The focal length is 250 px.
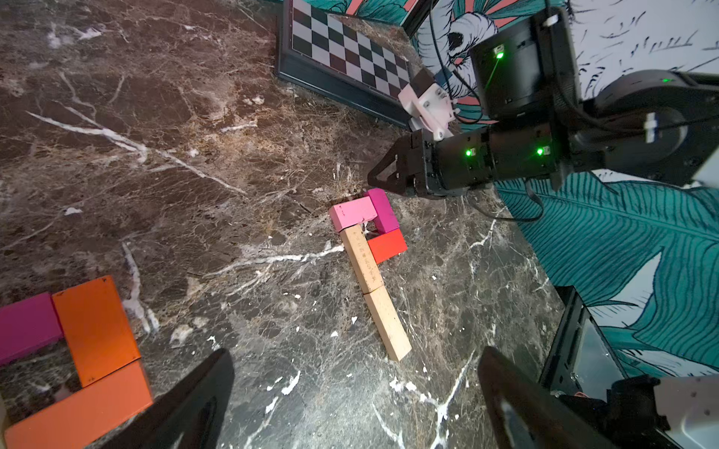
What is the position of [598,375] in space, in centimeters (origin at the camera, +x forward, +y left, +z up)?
(50.7, -49.5, -29.8)

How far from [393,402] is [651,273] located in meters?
0.595

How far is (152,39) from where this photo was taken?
0.278m

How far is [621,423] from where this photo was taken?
307 mm

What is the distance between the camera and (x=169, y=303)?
206 millimetres

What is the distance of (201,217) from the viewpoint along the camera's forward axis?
24.0cm

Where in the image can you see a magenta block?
(27, 326)

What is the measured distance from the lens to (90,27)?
24.8 centimetres

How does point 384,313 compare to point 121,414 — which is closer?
point 121,414

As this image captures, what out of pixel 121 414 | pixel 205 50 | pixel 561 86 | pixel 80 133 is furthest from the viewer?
pixel 205 50

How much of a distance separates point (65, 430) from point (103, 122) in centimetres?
22.0

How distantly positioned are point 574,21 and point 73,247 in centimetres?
77.5

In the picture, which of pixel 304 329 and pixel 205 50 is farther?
pixel 205 50

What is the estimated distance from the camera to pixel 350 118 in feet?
1.319

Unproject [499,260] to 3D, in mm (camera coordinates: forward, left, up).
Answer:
(480, -279, -75)

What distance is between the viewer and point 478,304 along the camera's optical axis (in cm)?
40.2

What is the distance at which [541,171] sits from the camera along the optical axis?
22.9 centimetres

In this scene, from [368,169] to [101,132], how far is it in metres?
0.294
